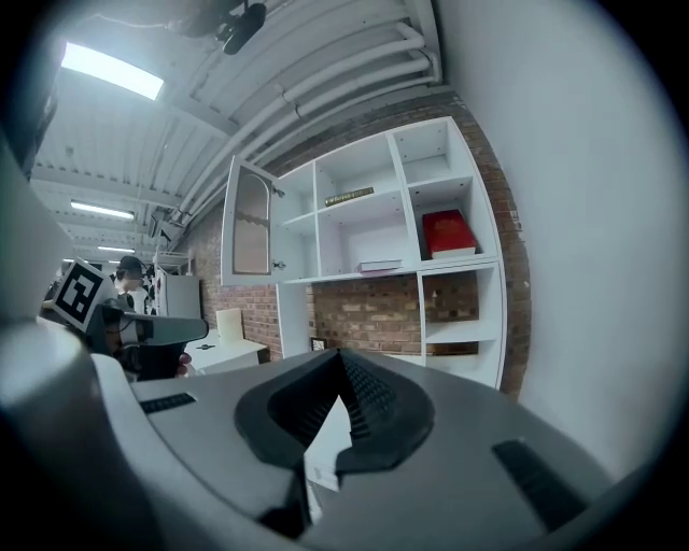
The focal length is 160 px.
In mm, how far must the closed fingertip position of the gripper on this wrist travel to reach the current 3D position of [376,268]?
488

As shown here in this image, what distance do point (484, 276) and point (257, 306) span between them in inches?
63.81

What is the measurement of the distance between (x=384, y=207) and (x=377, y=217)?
0.128 m

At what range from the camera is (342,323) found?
1003 mm

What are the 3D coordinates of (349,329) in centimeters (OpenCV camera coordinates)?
(4.4, 36.4, 98.2)

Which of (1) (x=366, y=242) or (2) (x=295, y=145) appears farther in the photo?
(2) (x=295, y=145)

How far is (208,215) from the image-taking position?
2111 mm

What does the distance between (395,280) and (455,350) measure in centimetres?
49.5

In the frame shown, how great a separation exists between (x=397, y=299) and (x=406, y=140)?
2.685 ft

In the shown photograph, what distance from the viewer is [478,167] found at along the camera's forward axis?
668mm

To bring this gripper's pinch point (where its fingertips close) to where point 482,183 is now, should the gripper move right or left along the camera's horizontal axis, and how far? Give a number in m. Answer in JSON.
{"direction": "right", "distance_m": 0.518}

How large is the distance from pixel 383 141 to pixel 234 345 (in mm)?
1864

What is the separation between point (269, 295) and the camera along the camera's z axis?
131.5cm

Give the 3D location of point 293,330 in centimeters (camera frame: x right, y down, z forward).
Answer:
(-28.5, 34.7, 89.9)

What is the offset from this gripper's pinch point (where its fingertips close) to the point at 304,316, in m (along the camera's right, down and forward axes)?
(-0.235, 0.236, 0.897)

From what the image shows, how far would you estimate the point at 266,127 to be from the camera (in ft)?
3.598

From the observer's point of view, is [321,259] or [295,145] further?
[295,145]

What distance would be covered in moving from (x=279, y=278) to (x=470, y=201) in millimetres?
972

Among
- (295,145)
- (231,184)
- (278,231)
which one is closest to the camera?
(231,184)

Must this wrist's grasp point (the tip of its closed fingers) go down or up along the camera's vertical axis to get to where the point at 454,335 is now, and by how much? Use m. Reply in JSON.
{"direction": "down", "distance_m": 0.181}

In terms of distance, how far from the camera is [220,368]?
0.893 meters

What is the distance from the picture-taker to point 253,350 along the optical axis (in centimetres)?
118.6

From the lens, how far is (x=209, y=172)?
4.285 ft

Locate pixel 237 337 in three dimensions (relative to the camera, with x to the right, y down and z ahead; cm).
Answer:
(-105.7, 66.5, 141.6)

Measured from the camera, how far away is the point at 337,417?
1.551ft

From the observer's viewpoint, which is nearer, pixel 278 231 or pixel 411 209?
pixel 411 209

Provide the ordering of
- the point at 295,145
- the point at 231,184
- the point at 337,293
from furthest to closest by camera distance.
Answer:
the point at 295,145 → the point at 337,293 → the point at 231,184
